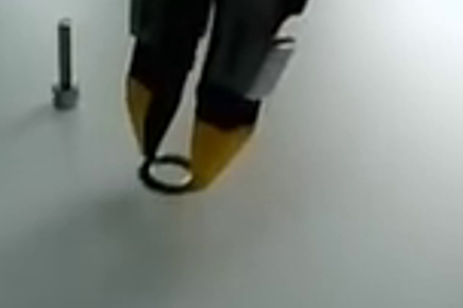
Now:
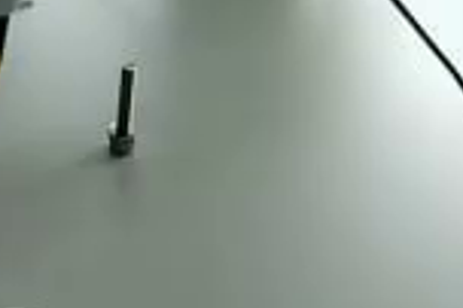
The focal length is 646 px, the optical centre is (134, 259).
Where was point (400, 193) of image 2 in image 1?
[354, 134]
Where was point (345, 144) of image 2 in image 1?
[299, 87]
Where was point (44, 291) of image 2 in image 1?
out of view
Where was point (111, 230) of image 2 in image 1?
[52, 185]
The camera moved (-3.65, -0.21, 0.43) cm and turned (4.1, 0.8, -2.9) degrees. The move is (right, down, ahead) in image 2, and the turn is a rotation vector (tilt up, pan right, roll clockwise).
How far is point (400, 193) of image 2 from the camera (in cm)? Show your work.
Same point in image 1: (354, 134)
Lens distortion: too large to triangulate
Depth by eye ≈ 41.1 cm
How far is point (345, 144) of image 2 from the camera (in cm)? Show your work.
Same point in image 1: (299, 87)
Lens distortion: too large to triangulate
Depth by eye ≈ 45.2 cm
